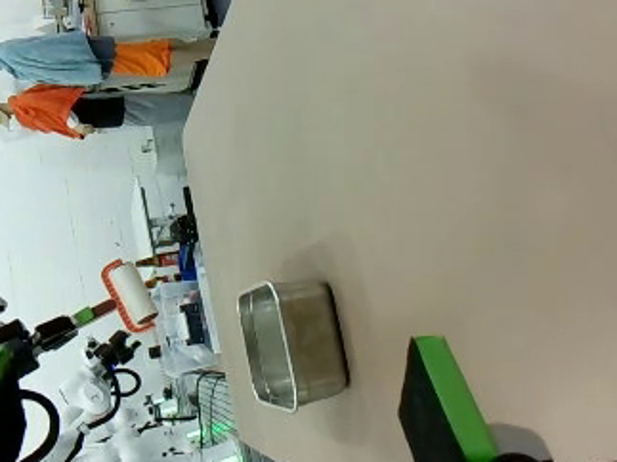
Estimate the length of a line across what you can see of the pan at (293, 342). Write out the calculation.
Actual size ≈ 11.5 cm
Edge pixels: (282, 283), (305, 405)
Size in pixels = sqrt((305 - 282)^2 + (405 - 283)^2) = 124 px
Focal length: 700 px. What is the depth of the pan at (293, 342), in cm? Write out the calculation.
Distance = focal length * actual size / size in pixels = 700 * 11.5 / 124 = 64.9 cm
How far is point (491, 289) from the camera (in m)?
0.371
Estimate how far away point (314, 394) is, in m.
0.607
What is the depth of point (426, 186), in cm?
43.0
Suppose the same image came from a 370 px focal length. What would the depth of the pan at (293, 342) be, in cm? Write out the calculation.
Distance = focal length * actual size / size in pixels = 370 * 11.5 / 124 = 34.3 cm
